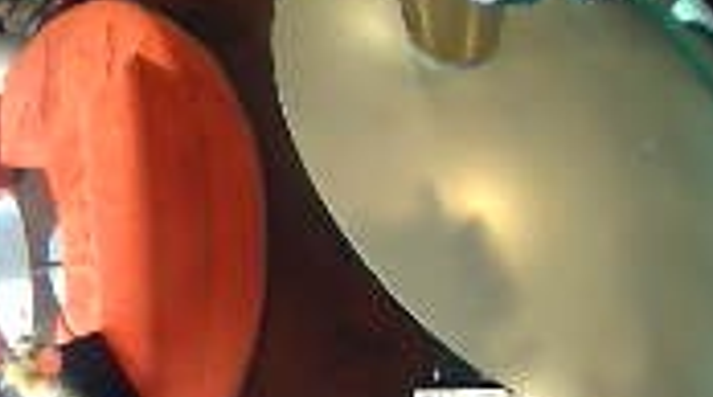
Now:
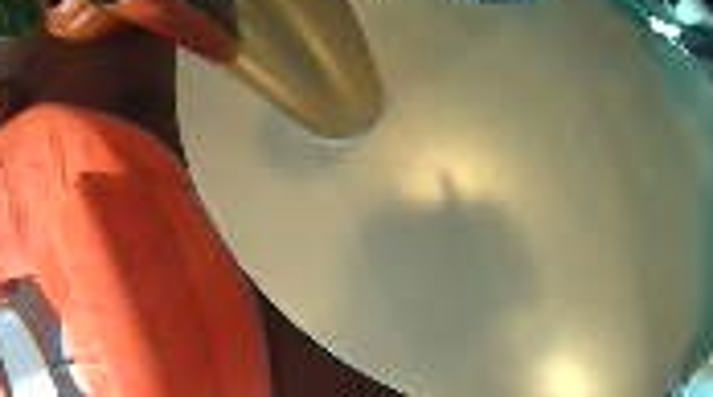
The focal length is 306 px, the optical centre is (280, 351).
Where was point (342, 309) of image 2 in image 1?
[397, 226]
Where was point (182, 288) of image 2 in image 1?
[199, 201]
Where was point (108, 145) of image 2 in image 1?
[166, 44]
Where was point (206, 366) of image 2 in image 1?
[200, 289]
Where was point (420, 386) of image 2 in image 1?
[456, 336]
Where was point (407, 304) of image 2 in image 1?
[469, 241]
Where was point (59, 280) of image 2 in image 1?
[69, 171]
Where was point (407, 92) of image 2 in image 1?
[516, 51]
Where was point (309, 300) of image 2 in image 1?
[363, 209]
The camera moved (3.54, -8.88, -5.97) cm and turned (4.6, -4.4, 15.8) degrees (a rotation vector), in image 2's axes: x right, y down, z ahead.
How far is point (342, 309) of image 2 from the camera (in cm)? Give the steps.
Same point in image 1: (397, 226)
Lens distortion: too large to triangulate
Depth ≈ 35.9 cm
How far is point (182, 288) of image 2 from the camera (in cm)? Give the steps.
Same point in image 1: (199, 201)
Lens distortion: too large to triangulate
Depth ≈ 84.4 cm
